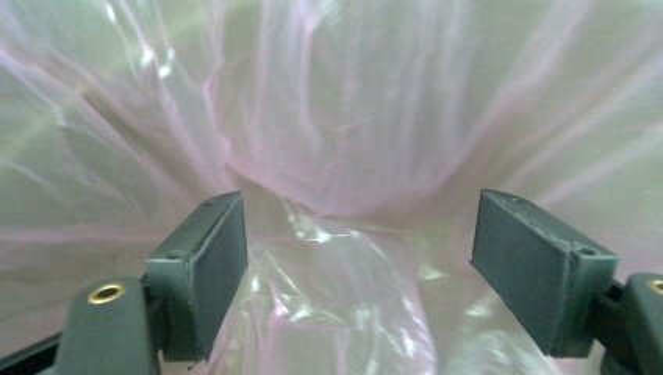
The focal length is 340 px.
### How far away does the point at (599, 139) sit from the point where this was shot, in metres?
I'd estimate 0.237 m.

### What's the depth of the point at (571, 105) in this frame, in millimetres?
Approximately 242 mm.

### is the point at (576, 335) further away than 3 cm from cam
Yes

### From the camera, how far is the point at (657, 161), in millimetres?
Maybe 233 mm.

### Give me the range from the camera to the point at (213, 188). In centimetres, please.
24.5 cm or so.

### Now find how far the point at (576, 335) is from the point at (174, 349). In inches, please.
It comes to 3.3 in.

